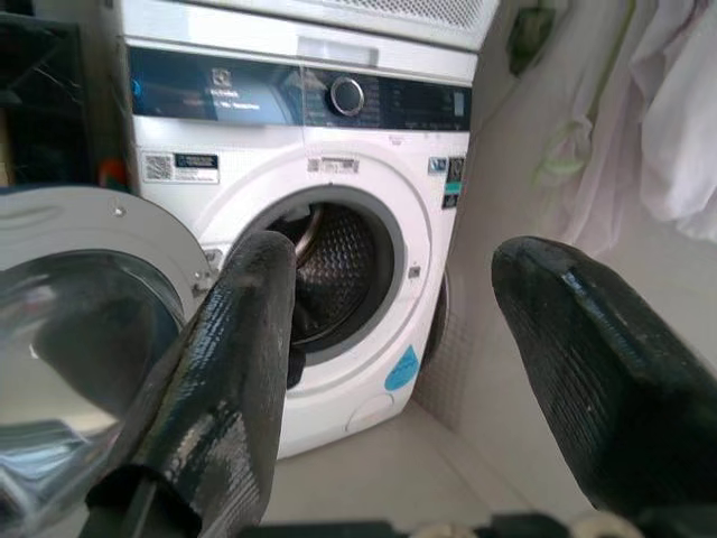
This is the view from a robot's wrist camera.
The surface at column 364, row 386 appears at a camera distance of 92.8 cm.
The surface at column 679, row 96 appears at a camera distance of 53.1 cm.
The surface at column 224, row 35 appears at a camera distance of 55.7 cm.
The drum near column 337, row 270 appears at a camera distance of 87.3 cm.
